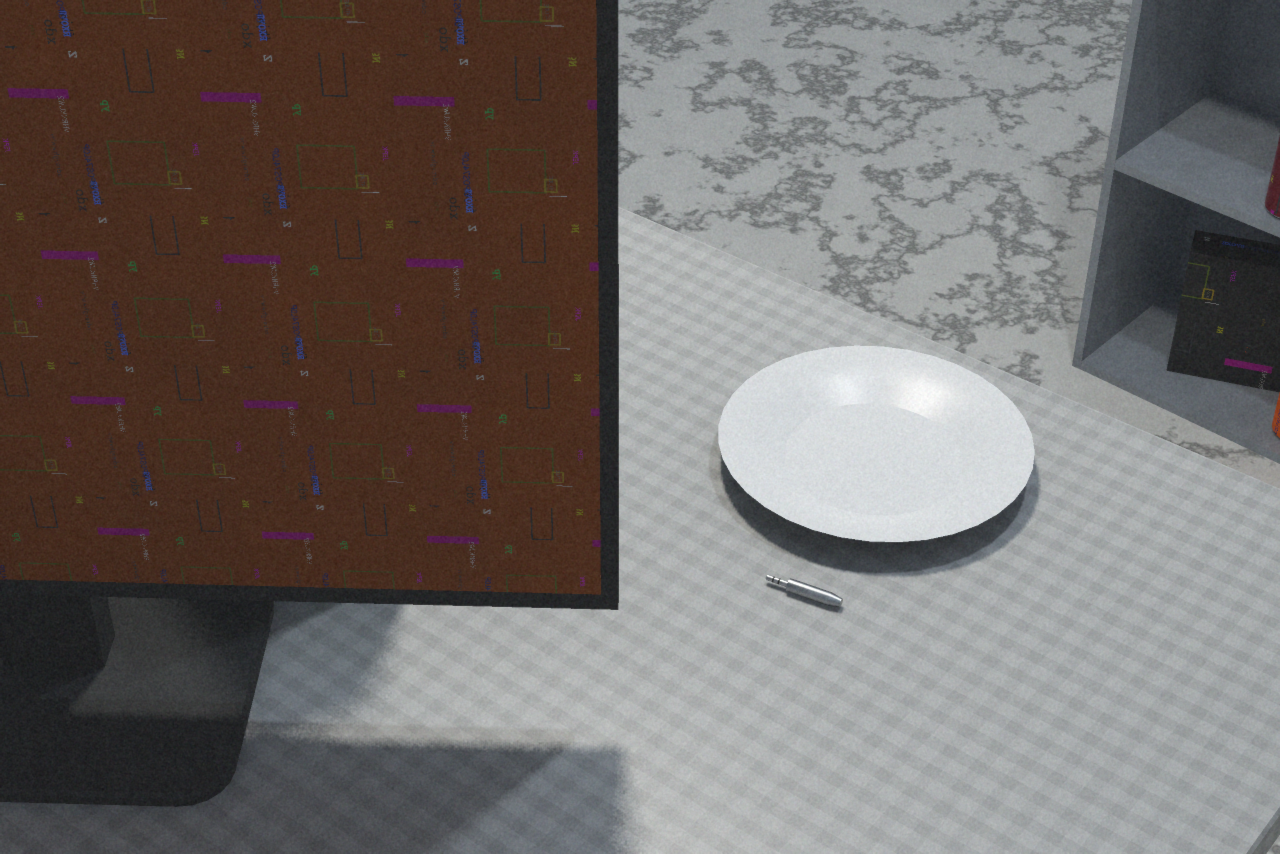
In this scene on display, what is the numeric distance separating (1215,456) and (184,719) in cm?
184.3

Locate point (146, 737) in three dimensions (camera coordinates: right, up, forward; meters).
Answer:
(-0.259, -0.163, 1.097)

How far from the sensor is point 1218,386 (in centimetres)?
276.3

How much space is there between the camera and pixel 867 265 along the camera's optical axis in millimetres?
3007

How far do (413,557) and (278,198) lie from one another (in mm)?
219

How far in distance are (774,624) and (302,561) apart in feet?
0.90

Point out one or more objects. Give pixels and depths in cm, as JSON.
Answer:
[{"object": "plug", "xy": [808, 591], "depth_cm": 119.3}]

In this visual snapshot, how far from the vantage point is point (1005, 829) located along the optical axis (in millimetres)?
1064

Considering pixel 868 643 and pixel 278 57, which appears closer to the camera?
pixel 278 57

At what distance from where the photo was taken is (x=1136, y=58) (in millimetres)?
2532

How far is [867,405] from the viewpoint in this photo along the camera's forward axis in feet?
4.38

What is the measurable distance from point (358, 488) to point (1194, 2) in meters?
1.84

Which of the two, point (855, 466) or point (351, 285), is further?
point (855, 466)

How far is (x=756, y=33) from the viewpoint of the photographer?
356.3 cm

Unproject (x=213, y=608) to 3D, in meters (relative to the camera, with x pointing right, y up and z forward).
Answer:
(-0.239, -0.102, 1.175)

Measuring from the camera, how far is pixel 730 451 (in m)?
1.27

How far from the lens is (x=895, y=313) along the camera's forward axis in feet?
9.56

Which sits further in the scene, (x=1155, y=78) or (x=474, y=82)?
(x=1155, y=78)
